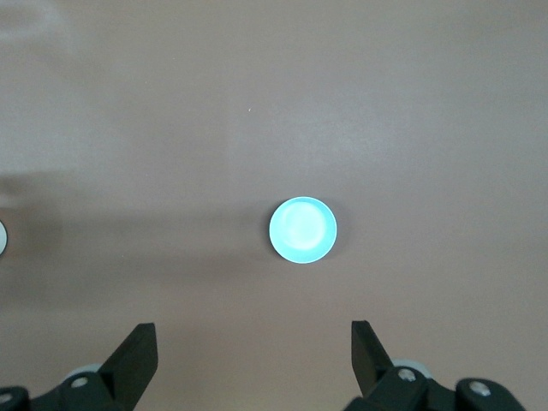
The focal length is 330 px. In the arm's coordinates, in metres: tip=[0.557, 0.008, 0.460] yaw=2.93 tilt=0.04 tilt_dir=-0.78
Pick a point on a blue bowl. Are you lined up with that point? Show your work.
Blue bowl: pixel (303, 224)
Spot straight below the gripper: (275, 216)
Error right in the image ≈ 0.052 m
Error up in the image ≈ -0.017 m
Image right, in the arm's axes = (cos(yaw), sin(yaw)) = (cos(2.93), sin(2.93)) = (-0.978, 0.210)
Image up, in the arm's axes = (-sin(yaw), cos(yaw)) = (-0.210, -0.978)
Move = error right · image right + error up · image up = 0.052 · (-0.978, 0.210) + (-0.017) · (-0.210, -0.978) = (-0.047, 0.028) m
Target = tip + move = (0.557, 0.008) + (-0.047, 0.028) = (0.510, 0.036) m
Distance to move = √((-0.047)² + 0.028²) = 0.055 m
Lined up (within 0.02 m)? 0.055 ≥ 0.02, so no
